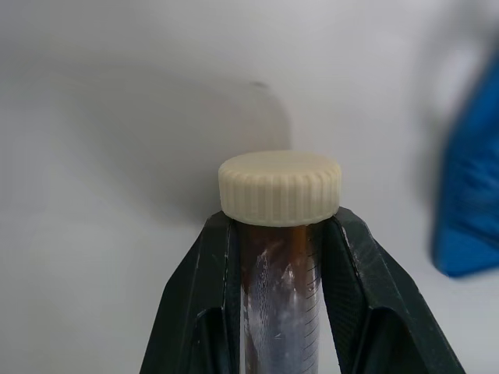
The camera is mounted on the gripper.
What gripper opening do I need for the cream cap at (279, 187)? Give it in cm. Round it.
3 centimeters.

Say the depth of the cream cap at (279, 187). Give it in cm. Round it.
7 centimeters.

